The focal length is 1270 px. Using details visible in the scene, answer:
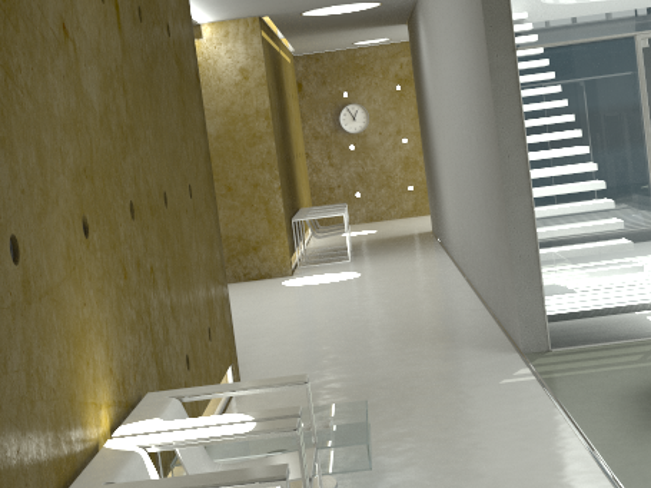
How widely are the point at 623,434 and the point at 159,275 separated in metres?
2.47

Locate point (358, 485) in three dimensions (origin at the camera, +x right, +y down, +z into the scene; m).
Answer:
(0.16, 1.16, 6.10)

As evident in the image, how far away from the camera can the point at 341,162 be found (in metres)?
23.9

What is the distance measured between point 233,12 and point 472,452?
9.63 m

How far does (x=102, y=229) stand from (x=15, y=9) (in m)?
1.19

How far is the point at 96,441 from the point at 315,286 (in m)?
10.0

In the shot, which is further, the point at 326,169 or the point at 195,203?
the point at 326,169

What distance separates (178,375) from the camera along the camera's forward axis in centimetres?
657

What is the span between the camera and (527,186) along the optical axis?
8819mm

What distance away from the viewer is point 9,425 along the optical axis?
361 cm

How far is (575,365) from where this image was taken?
828cm

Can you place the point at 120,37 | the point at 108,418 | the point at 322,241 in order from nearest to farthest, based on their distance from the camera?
the point at 108,418, the point at 120,37, the point at 322,241

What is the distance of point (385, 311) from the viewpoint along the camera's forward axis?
1190 centimetres

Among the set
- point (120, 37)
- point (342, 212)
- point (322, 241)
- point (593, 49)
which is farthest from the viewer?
point (322, 241)

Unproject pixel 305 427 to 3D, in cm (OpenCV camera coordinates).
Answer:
(-10, 87, 601)

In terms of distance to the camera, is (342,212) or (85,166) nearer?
(85,166)

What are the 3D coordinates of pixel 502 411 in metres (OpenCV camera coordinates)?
(1.01, 0.95, 7.25)

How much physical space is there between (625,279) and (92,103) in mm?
4785

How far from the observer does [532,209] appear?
8833mm

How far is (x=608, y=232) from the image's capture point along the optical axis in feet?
29.0

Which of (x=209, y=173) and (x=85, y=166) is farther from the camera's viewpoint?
(x=209, y=173)

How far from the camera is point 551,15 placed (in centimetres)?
872

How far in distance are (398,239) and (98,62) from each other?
46.5ft
